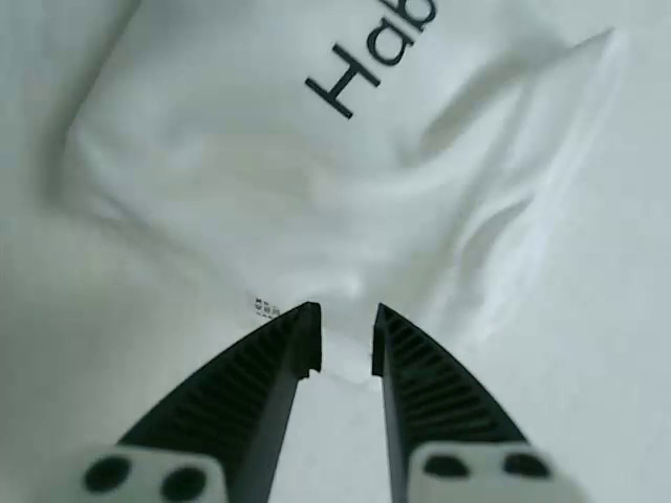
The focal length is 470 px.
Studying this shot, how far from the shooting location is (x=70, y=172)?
0.179m

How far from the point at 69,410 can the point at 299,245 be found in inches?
4.29

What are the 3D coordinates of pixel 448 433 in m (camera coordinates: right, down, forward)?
(0.018, 0.032, 0.084)

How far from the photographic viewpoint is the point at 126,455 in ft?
0.249

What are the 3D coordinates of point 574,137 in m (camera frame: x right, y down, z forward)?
(0.095, -0.048, 0.198)

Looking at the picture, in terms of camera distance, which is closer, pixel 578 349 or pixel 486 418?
pixel 486 418

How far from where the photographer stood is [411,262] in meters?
0.194

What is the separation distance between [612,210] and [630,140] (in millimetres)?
30

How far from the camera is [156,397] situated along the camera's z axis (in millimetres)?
187

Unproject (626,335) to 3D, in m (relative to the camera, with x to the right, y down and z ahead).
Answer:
(0.121, 0.036, 0.205)

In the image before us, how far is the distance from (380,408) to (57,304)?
133mm

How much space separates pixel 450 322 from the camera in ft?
0.646

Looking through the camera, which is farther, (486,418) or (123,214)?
(123,214)

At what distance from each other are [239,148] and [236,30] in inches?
1.72

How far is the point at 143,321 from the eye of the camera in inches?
7.27

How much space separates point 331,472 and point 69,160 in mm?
160

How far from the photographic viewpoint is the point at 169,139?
18.0 cm

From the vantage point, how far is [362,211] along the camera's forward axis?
191mm

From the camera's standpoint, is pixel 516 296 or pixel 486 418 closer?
pixel 486 418

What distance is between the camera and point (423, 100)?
0.191 metres

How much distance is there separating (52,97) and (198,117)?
5.4cm
